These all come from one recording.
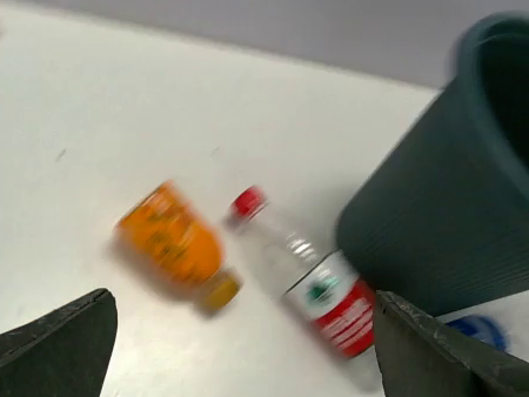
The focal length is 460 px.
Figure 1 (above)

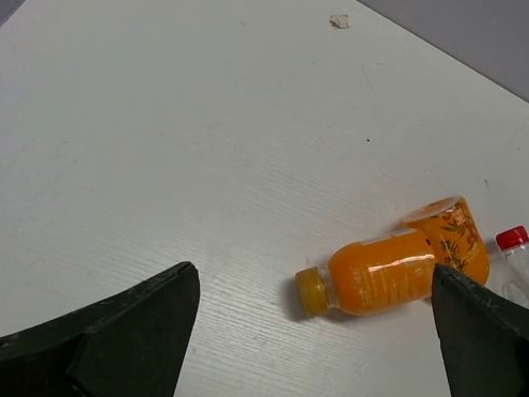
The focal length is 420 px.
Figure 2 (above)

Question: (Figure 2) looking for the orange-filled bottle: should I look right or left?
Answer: Right

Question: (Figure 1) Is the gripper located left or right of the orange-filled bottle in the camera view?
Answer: Right

